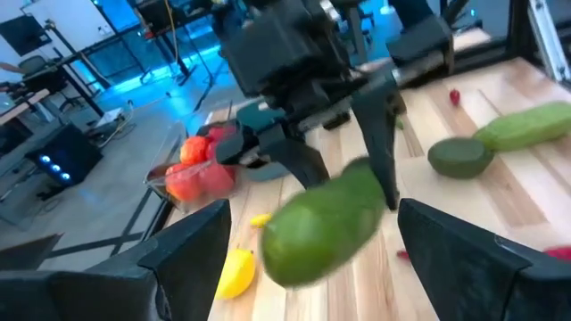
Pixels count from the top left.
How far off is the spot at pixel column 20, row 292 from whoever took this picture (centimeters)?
The camera is 3.6 centimeters from the spot at pixel column 20, row 292.
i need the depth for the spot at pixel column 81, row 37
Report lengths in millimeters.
4499 millimeters or so.
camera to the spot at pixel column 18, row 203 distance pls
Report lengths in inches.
It's about 114.1 inches away.
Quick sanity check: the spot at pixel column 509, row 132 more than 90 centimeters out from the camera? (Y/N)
N
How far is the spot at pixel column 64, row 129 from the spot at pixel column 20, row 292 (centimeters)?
377.0 centimeters
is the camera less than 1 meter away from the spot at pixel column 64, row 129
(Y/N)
N
